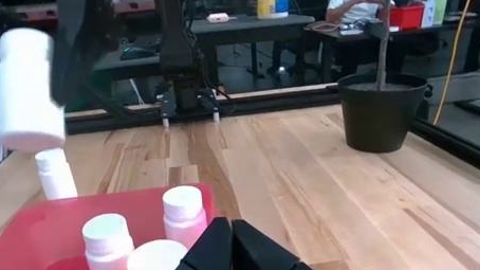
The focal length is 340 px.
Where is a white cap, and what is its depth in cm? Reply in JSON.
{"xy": [182, 198], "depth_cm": 31.3}
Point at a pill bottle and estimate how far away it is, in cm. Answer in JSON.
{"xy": [154, 261], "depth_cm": 24.5}
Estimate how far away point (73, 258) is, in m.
0.362
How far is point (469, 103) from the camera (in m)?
3.303
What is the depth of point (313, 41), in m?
3.349
